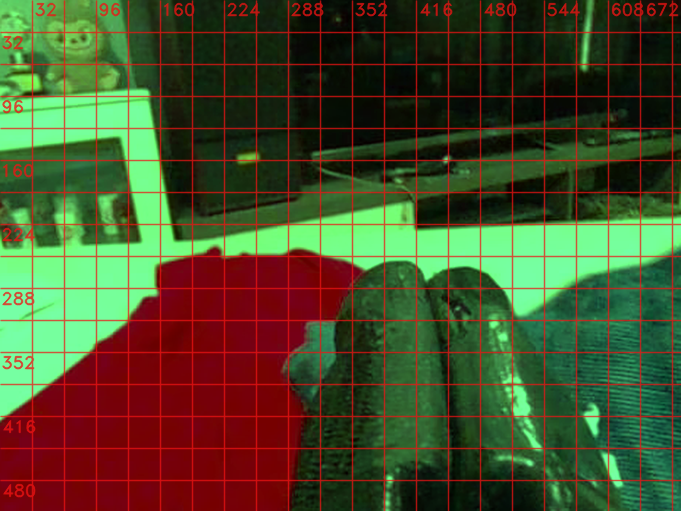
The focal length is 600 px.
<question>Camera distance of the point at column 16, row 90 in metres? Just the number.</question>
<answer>1.159</answer>
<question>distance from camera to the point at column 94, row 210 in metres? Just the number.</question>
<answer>1.262</answer>
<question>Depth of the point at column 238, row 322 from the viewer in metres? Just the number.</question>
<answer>0.438</answer>
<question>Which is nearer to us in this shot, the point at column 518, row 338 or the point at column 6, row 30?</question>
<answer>point at column 518, row 338</answer>
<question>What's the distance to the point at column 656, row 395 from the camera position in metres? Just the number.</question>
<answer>0.133</answer>
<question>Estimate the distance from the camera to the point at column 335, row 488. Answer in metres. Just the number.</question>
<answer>0.058</answer>
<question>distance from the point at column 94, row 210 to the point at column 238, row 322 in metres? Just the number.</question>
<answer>0.941</answer>
